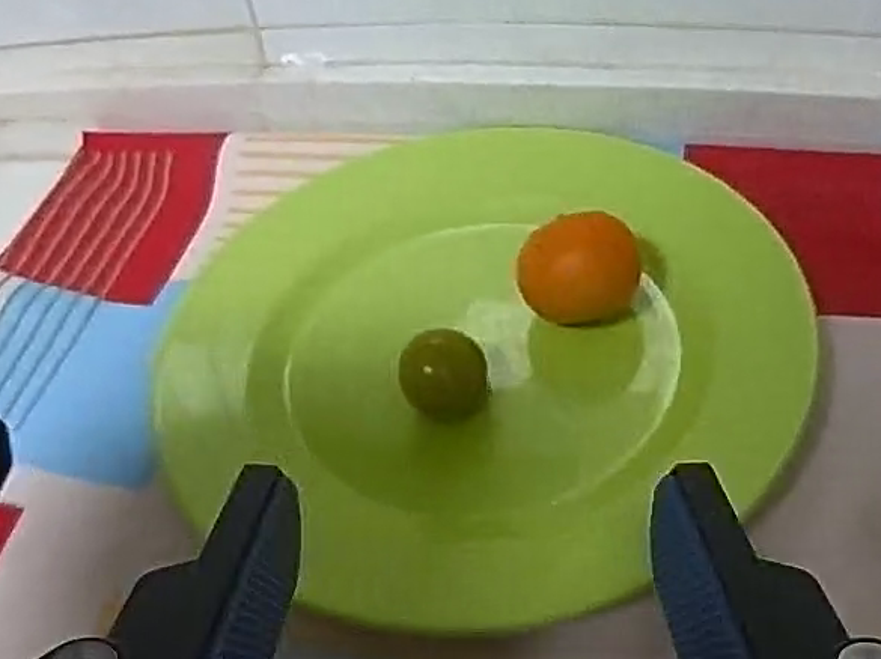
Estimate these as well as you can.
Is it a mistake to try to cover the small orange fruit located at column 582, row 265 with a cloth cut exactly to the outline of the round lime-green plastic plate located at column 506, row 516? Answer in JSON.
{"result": "no"}

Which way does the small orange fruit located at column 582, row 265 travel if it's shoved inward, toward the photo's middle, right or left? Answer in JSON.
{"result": "left"}

